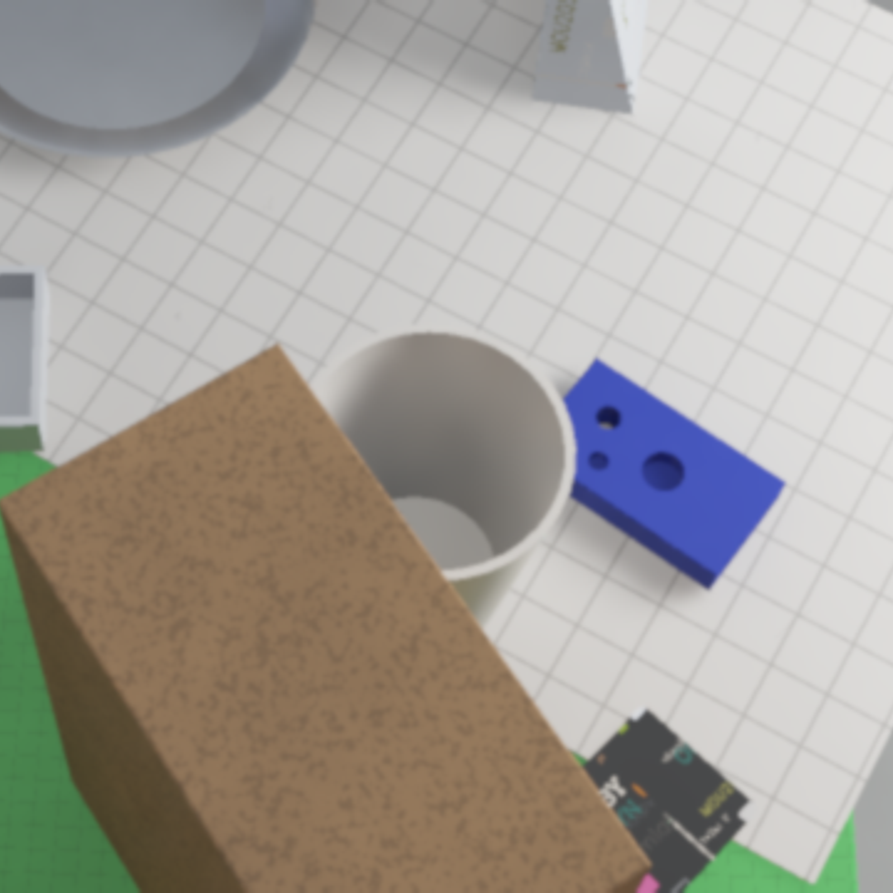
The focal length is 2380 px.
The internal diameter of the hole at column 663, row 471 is 16 mm.
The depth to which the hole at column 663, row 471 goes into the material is 9 mm.
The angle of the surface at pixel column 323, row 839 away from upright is 90 deg.
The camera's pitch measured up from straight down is 25 deg.
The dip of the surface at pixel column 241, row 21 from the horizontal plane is 0 deg.
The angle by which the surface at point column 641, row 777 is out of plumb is 90 deg.
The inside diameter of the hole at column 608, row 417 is 10 mm.
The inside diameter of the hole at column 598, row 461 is 8 mm.
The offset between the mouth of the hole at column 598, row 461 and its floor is 5 mm.
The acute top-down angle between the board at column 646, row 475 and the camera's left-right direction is 36 deg.
